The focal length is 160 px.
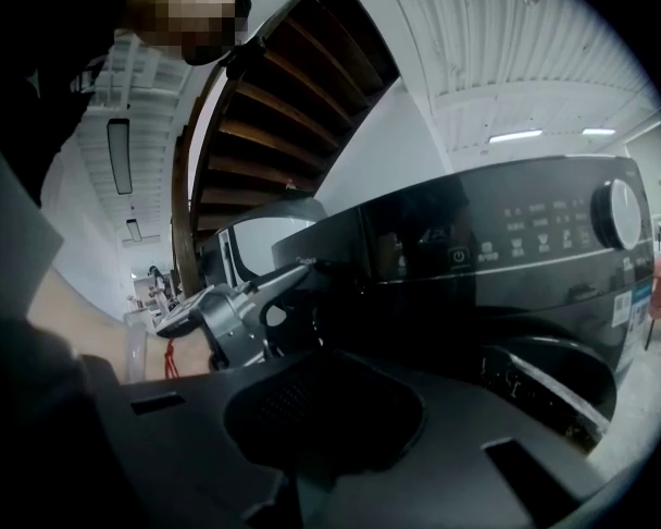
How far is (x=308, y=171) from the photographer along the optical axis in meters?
1.694

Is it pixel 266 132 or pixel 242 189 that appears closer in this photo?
pixel 266 132

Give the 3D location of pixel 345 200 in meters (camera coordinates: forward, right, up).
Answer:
(1.793, 0.166, 0.725)

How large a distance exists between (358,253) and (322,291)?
80 mm

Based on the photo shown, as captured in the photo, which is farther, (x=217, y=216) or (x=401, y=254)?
(x=217, y=216)

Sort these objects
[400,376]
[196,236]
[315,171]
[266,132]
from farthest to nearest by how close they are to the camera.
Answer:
[315,171], [196,236], [266,132], [400,376]

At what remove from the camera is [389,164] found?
1.473 m

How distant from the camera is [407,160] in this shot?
138.7 centimetres

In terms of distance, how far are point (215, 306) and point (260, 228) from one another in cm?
48.5

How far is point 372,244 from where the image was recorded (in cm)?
17.3

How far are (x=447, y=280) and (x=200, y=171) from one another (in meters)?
1.479

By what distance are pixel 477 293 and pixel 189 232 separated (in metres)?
1.763

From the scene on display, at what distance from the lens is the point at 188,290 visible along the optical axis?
3.720 feet

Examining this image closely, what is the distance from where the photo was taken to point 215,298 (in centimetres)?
13.3

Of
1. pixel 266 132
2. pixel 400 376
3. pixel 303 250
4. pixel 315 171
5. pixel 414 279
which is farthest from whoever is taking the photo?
pixel 315 171

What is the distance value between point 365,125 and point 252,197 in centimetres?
141.7

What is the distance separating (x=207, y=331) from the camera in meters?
0.115

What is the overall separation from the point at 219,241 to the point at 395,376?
0.785m

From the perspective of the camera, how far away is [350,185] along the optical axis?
67.75 inches

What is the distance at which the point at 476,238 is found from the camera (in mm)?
112

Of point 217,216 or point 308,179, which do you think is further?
point 308,179

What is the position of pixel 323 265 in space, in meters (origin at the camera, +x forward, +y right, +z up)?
(0.219, -0.010, -0.001)

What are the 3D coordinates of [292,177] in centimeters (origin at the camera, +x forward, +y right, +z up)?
(160.7, -39.8, 91.8)
